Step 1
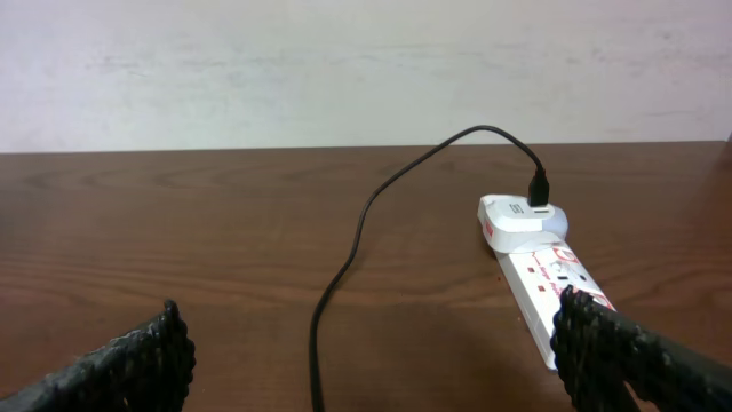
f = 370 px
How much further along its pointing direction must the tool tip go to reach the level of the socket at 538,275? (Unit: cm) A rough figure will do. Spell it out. nineteen centimetres
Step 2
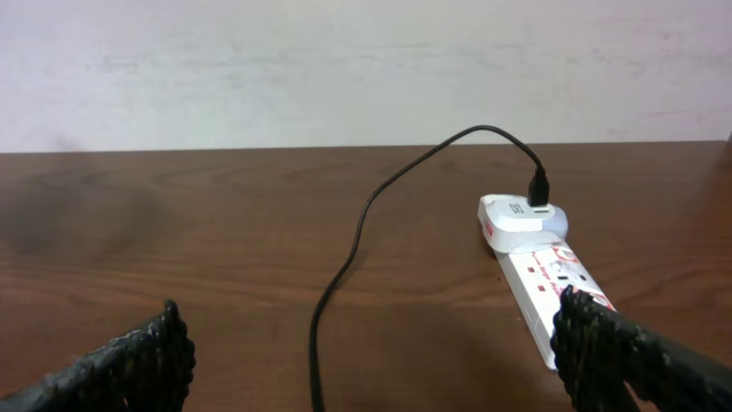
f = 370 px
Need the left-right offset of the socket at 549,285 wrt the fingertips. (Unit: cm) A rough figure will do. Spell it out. right by fifteen centimetres
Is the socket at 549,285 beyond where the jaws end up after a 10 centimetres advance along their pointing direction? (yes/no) yes
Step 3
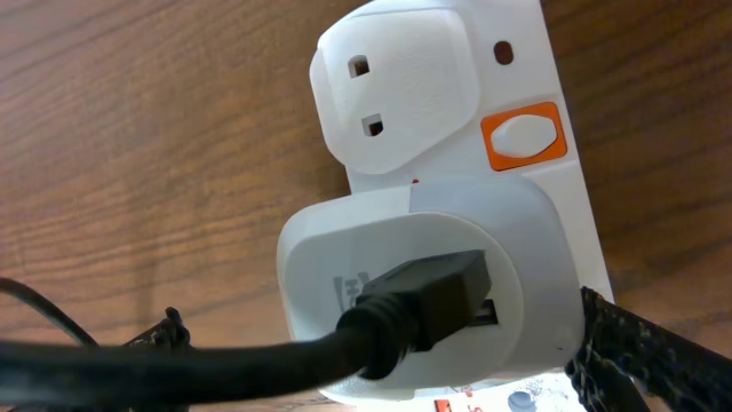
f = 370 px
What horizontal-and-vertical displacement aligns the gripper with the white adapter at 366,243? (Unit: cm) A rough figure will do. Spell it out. right by zero centimetres, up by three centimetres
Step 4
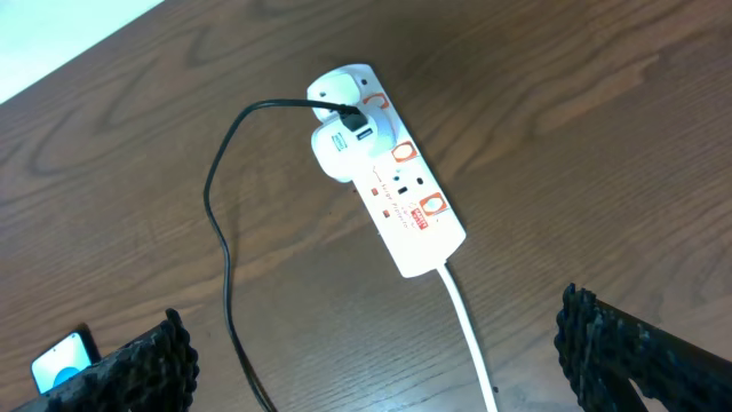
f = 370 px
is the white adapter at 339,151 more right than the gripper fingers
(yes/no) no
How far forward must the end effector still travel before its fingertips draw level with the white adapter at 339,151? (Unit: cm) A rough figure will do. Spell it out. twenty-three centimetres
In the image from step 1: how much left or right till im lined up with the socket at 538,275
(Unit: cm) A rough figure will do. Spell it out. right by fifteen centimetres
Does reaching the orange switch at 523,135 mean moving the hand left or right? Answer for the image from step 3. right
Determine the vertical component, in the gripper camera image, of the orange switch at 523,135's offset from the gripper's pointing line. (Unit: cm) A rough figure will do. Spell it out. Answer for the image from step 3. up by five centimetres
